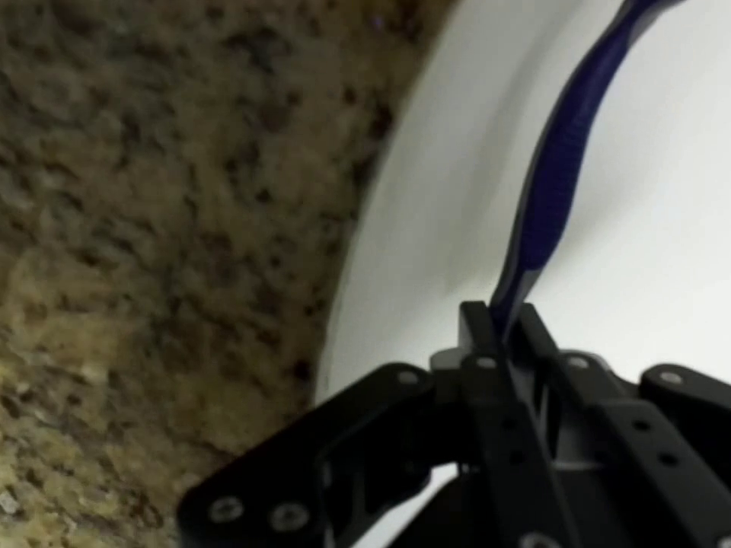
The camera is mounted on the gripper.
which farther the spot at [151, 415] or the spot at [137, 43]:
The spot at [151, 415].
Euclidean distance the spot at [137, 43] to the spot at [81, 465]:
10.7 centimeters.
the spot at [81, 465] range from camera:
14.9 centimeters.
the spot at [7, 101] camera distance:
11.4 centimeters.
